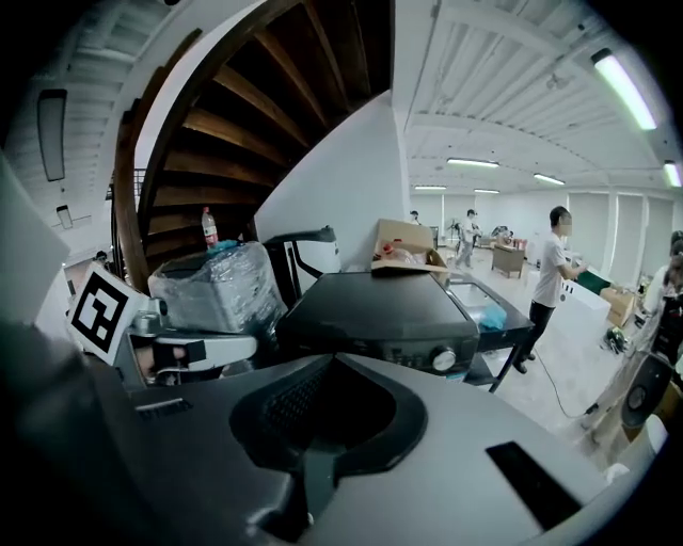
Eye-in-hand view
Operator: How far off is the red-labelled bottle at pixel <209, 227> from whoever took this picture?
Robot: 67.2 cm.
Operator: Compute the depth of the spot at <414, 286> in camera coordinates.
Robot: 63.7 cm.
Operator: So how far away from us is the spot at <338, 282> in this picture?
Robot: 78.4 cm.
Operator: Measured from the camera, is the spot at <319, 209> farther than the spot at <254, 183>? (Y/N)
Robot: Y.
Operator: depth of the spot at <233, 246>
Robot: 70.0 cm.
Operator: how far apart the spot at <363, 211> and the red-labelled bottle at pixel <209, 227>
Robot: 135.9 cm.
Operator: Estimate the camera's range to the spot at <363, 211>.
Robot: 159.2 cm.
